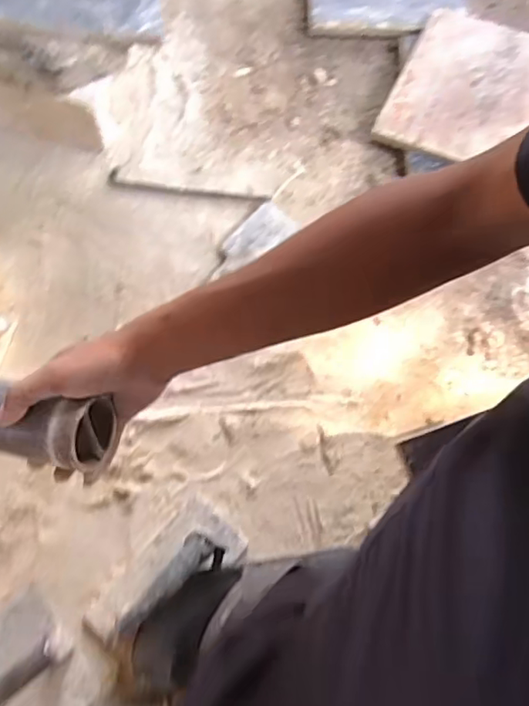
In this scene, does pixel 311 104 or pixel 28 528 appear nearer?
pixel 28 528

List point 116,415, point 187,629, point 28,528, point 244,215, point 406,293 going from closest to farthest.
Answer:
1. point 406,293
2. point 116,415
3. point 187,629
4. point 28,528
5. point 244,215

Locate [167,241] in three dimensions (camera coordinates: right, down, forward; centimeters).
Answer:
(-13.3, -15.3, 77.3)

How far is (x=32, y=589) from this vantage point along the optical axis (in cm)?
65.6

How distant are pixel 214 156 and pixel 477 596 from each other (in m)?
0.694

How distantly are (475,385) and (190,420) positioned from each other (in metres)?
0.362

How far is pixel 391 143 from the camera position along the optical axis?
0.799m

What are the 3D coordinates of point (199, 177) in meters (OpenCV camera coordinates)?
(-0.092, -0.247, 0.789)

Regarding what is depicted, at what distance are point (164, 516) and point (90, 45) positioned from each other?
0.581 meters

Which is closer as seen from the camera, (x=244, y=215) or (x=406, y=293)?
(x=406, y=293)

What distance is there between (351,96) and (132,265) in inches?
16.37

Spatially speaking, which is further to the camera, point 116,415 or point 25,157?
point 25,157

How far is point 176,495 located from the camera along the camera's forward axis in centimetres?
68.7

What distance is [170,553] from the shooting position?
66.5 cm

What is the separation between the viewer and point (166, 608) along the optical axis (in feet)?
2.061

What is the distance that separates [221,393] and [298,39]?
1.854ft

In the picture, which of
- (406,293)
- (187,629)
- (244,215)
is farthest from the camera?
(244,215)

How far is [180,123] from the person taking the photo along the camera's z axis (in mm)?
823

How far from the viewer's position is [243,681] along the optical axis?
0.769ft

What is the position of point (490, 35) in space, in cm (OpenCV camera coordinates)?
(33.7, -47.6, 84.0)

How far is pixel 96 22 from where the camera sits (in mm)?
705

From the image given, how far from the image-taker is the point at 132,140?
0.810 meters

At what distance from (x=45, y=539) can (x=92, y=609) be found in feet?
0.314
